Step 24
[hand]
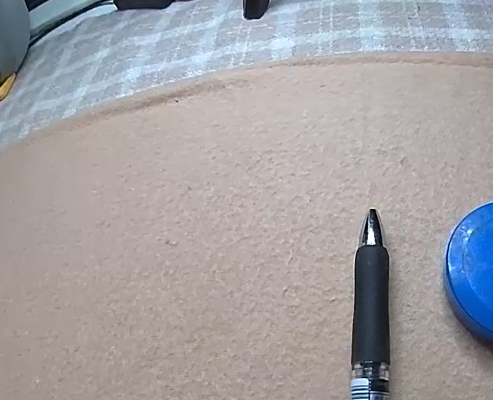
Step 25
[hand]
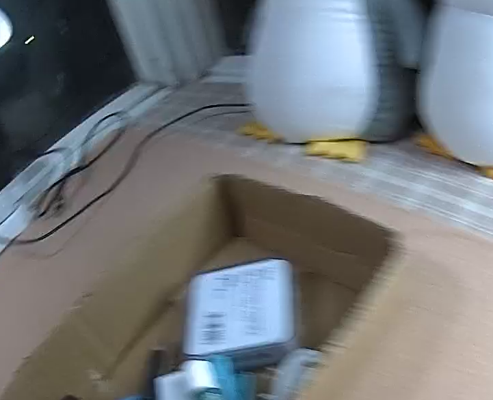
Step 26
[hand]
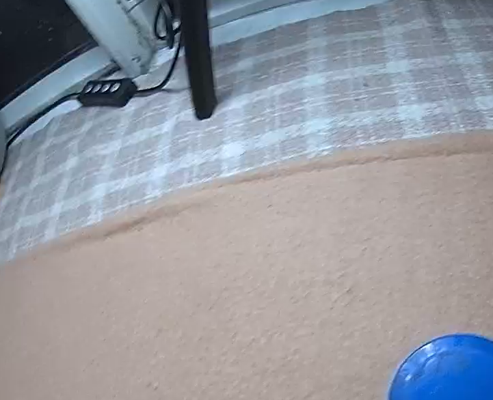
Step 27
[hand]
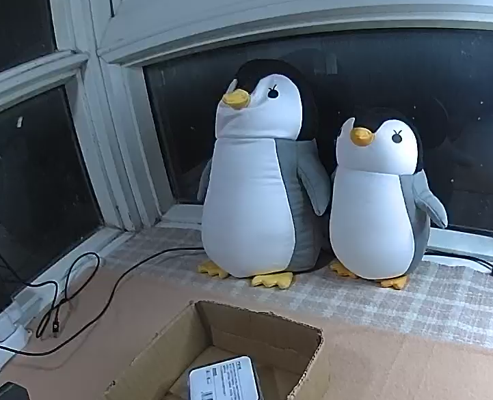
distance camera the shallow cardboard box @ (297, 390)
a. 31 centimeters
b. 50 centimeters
a
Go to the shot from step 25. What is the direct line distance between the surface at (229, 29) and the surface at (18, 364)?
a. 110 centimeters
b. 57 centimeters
b
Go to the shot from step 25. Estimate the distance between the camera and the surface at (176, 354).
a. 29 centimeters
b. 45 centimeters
a
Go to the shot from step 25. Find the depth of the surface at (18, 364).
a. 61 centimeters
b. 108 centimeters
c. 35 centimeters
c
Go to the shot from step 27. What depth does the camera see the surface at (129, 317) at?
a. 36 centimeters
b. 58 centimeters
b
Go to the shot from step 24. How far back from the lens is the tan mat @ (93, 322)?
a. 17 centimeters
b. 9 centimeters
a
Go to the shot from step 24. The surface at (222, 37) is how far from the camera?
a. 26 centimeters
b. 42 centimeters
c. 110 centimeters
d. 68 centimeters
a
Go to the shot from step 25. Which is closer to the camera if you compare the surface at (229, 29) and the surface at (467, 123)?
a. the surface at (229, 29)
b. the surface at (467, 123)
b
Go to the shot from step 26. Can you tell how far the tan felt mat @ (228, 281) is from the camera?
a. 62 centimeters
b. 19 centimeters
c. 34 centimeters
b
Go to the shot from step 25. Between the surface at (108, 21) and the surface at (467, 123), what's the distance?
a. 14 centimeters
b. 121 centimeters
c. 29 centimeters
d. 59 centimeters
d
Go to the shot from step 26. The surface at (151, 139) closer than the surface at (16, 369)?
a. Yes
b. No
b
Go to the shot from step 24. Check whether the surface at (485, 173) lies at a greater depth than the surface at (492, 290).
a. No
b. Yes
b
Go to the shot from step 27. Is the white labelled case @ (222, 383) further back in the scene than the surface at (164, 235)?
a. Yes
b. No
b
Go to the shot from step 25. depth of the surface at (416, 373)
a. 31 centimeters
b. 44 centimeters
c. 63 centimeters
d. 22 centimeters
d
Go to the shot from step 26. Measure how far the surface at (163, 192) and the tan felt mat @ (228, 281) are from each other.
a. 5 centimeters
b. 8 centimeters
b
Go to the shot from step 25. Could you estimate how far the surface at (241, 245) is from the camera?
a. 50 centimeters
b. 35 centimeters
b
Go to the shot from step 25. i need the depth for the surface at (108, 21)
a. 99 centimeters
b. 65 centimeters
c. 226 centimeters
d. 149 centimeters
b
